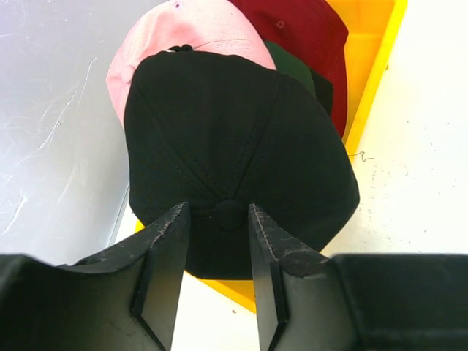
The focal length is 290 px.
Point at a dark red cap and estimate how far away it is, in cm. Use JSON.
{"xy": [300, 30], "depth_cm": 29.4}
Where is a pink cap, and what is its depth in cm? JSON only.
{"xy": [191, 30], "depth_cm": 23.1}
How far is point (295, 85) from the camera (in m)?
0.18
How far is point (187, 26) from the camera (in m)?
0.23
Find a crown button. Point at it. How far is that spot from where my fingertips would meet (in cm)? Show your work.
Where the fingertips would meet: pixel (218, 210), depth ≈ 14.9 cm
Crown button: pixel (230, 213), depth ≈ 15.2 cm
Forward = object depth - fingertip depth = 15.2 - 14.9 = 0.3 cm
Right of the fingertips ≈ 0.7 cm
Down from the fingertips ≈ 0.2 cm
Distance = √(forward² + right² + down²) = √(0.3² + 0.7² + 0.2²) = 0.8 cm
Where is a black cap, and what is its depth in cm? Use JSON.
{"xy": [220, 140], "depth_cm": 15.9}
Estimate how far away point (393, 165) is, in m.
0.33
